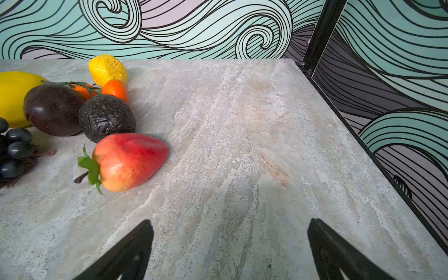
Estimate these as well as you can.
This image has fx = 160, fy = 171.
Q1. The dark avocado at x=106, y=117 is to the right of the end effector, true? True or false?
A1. false

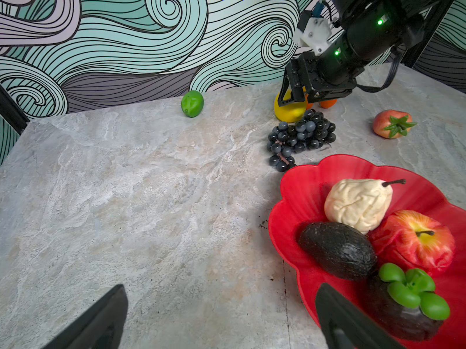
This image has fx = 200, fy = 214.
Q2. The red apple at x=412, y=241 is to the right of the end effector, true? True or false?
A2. true

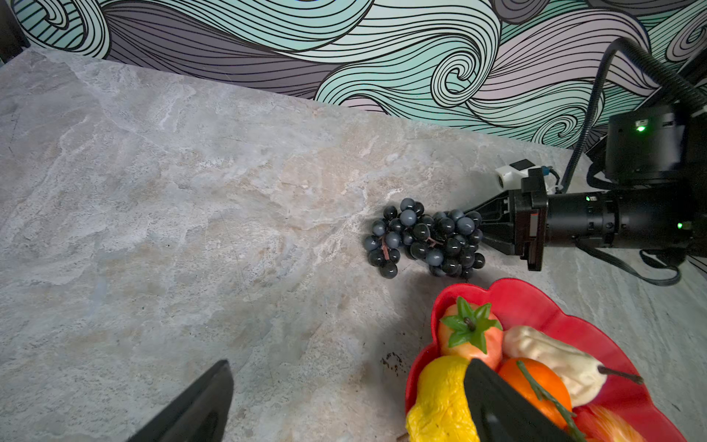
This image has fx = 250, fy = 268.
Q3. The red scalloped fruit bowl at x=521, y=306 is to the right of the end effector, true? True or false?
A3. true

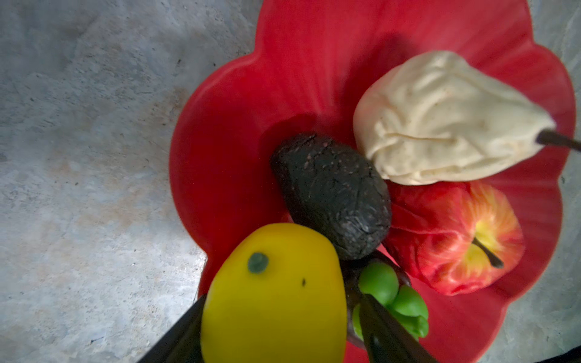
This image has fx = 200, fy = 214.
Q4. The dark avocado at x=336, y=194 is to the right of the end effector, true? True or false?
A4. true

